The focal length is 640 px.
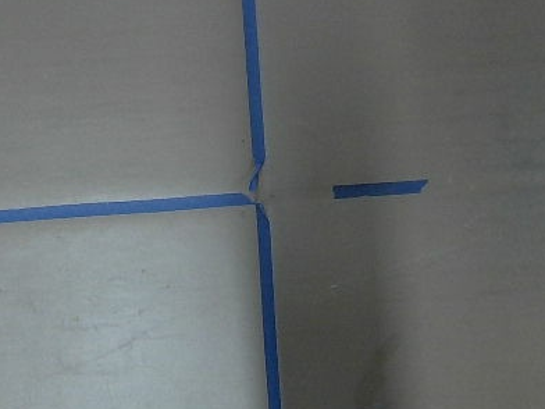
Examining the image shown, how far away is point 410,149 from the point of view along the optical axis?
19.78 inches

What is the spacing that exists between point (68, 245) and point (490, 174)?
331 millimetres

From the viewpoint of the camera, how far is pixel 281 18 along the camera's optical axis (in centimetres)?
48.7

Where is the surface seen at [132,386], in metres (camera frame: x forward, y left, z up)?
(0.504, 0.111, -0.144)

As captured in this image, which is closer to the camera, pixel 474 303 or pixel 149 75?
pixel 149 75

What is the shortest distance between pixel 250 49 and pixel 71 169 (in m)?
0.164

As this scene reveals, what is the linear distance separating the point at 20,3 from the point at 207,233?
22.0 centimetres

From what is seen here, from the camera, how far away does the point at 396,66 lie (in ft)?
1.629

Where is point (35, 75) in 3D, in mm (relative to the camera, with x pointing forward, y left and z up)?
(479, 178, 96)

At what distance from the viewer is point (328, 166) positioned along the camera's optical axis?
19.66 inches

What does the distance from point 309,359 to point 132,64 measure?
10.50 inches

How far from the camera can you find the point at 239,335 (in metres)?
0.506

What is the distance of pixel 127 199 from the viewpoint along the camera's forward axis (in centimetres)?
49.1

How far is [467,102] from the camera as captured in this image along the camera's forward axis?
1.648ft

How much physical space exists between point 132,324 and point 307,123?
0.208 m

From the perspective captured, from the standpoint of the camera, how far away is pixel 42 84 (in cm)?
48.0

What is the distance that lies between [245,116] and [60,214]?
161 mm

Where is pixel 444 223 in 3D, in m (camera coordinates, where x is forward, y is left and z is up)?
(0.509, -0.134, -0.015)

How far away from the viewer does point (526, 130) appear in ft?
1.663
